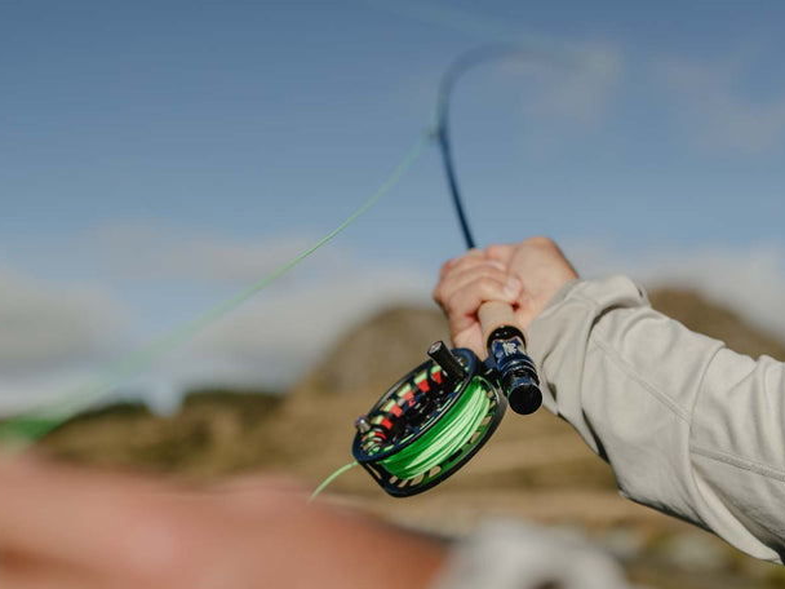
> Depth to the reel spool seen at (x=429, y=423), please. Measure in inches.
22.6 in
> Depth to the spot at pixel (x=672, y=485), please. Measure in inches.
20.5 in
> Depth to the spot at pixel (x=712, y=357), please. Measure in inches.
20.6 in
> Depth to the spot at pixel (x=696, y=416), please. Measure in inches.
20.1 in
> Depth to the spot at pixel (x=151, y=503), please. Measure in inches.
10.7 in
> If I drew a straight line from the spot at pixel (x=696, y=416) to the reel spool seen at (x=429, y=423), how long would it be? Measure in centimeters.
13.9 cm
